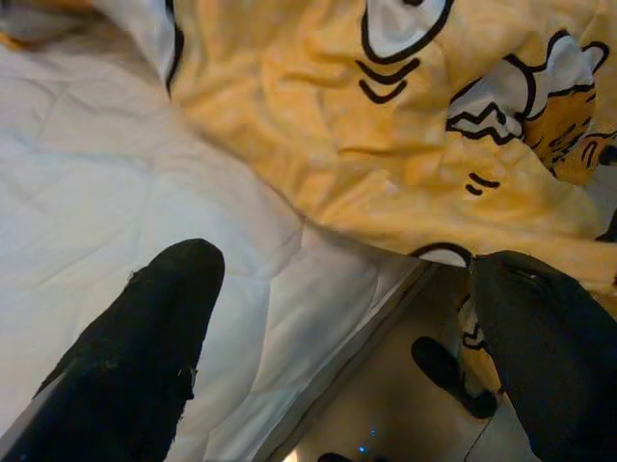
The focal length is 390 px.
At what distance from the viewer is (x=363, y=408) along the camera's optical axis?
78.6cm

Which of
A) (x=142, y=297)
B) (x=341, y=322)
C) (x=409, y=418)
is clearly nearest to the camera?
(x=142, y=297)

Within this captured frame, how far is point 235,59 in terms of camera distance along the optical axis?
0.889 ft

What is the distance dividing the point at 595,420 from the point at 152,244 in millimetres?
257

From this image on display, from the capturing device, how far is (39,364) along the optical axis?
0.237 meters

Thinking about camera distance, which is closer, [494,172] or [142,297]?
[142,297]

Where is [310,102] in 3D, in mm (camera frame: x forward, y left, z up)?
(272, 1, 91)

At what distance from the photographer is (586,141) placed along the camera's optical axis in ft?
1.429

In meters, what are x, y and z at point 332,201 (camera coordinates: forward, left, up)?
(0.260, -0.013, 0.021)

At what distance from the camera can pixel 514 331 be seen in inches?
3.22

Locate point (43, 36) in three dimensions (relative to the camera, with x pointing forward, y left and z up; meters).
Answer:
(0.347, 0.238, 0.176)

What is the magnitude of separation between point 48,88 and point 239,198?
20.1 centimetres

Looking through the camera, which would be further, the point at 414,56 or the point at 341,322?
the point at 341,322

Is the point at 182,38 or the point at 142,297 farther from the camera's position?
the point at 182,38

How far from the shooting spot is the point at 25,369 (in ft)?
0.774

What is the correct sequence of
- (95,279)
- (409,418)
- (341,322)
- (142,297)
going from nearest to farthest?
(142,297) → (95,279) → (341,322) → (409,418)

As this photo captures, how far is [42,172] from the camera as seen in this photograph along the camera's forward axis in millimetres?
292

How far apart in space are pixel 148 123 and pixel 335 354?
238 millimetres

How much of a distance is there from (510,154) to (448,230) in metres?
0.132

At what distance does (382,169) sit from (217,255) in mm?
193

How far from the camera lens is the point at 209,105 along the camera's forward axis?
0.274 meters

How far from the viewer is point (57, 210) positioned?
0.278 m

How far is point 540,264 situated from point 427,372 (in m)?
0.784
